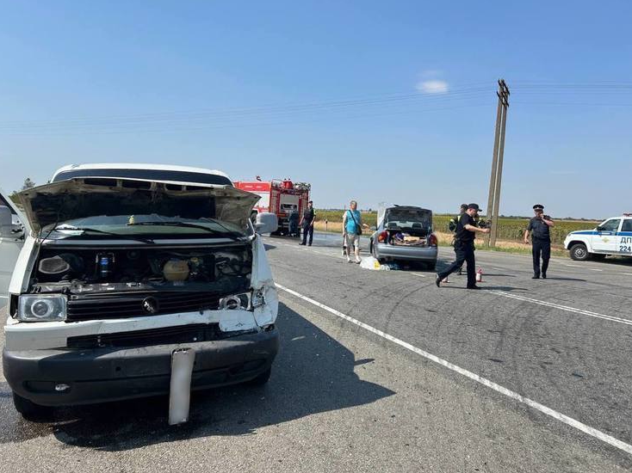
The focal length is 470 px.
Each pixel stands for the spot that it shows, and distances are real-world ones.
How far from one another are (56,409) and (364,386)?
2.60 m

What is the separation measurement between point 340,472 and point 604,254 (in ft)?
71.7

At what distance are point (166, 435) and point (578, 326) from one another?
19.8ft

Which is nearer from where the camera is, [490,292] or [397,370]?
[397,370]

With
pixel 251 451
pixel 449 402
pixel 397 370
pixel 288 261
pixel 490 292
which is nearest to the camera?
pixel 251 451

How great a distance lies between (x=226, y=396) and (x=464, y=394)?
2.12 metres

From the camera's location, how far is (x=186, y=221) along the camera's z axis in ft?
14.4

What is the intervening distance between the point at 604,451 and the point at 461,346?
8.10 feet

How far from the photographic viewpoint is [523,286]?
427 inches

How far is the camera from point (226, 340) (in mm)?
3549

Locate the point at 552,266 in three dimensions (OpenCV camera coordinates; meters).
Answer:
(8.78, 1.11, 17.44)

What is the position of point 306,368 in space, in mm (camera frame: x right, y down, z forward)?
(-101, 1347, 4784)

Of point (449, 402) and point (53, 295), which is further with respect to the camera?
point (449, 402)

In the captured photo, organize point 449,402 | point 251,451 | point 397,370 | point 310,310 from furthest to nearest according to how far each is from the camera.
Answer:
point 310,310 > point 397,370 > point 449,402 > point 251,451

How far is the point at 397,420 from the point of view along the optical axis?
12.0ft

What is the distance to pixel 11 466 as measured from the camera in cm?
296

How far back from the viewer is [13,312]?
3275mm

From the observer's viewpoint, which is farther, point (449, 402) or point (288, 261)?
point (288, 261)

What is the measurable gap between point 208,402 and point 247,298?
981 millimetres

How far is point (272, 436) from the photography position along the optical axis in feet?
11.1

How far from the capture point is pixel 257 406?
3.90 meters

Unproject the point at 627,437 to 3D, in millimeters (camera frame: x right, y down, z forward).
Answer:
(2303, 1488, 3471)

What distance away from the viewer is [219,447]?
10.6 ft
